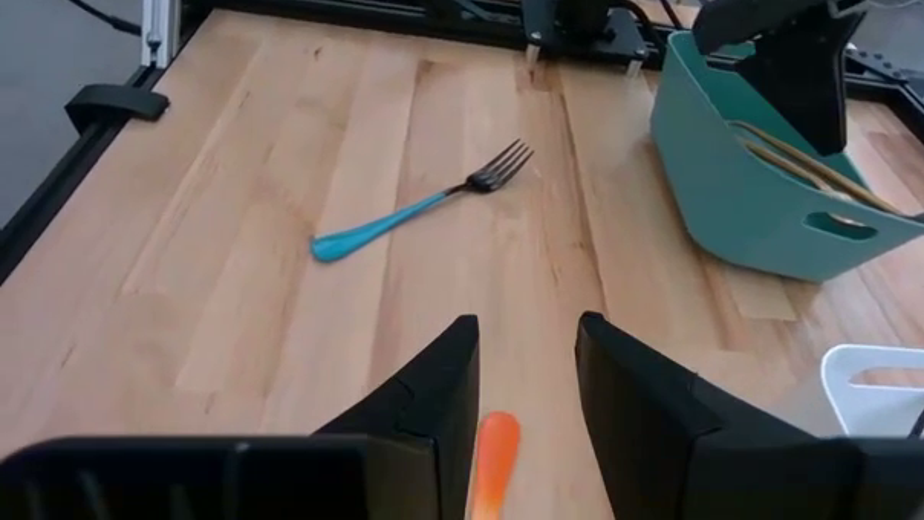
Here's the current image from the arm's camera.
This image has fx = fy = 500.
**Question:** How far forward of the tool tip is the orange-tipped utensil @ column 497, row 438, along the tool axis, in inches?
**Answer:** 3.9 inches.

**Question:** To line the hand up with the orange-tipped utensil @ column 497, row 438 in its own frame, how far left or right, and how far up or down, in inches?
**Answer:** The alignment correction needed for the orange-tipped utensil @ column 497, row 438 in the tool frame is 0.2 inches to the left and 4.7 inches down.

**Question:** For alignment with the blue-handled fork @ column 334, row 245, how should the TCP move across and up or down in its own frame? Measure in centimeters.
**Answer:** The alignment correction needed for the blue-handled fork @ column 334, row 245 in the end effector's frame is 10.4 centimeters to the left and 5.0 centimeters down.

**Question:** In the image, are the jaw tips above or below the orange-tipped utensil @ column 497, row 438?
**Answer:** The jaw tips appear above the orange-tipped utensil @ column 497, row 438 in the image.

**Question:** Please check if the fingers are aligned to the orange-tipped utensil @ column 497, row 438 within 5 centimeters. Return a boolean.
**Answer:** false

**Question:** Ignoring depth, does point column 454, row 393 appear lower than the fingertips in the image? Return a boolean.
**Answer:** True.

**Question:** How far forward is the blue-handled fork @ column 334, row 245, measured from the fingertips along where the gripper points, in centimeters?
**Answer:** Estimated 19.0 centimeters.

